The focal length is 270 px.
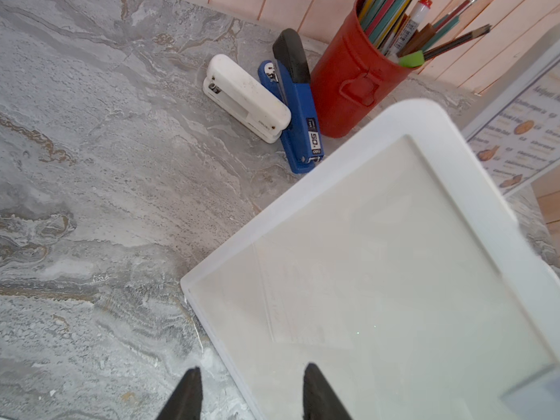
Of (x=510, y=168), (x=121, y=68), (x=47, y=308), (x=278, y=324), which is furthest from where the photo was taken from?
(x=510, y=168)

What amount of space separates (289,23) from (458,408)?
0.474 m

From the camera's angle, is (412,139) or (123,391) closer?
(412,139)

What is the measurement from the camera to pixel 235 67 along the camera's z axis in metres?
0.294

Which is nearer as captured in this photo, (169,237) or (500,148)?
(169,237)

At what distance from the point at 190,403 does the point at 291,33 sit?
0.346 meters

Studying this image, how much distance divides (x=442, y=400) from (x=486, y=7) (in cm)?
57.3

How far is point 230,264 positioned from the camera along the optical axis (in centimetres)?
17.3

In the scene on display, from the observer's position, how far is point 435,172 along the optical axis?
0.100m

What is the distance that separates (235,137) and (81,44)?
178 millimetres

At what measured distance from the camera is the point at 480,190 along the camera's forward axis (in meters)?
0.092

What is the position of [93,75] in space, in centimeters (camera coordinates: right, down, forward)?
(-18.9, -12.7, 25.9)

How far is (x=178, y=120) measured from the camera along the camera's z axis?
0.936 feet

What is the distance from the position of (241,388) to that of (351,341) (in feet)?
0.439

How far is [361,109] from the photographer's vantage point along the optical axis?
33.2 centimetres

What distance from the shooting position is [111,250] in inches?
8.54

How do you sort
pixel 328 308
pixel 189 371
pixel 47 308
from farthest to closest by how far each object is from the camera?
pixel 47 308 > pixel 328 308 > pixel 189 371

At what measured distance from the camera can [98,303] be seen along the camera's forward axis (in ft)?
0.658

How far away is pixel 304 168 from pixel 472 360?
9.58 inches

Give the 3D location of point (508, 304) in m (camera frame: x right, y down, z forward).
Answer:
(0.075, 0.030, 0.097)

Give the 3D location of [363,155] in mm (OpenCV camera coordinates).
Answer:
(31, -19, 110)

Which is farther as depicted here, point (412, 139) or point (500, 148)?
point (500, 148)

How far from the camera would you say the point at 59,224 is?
0.675ft
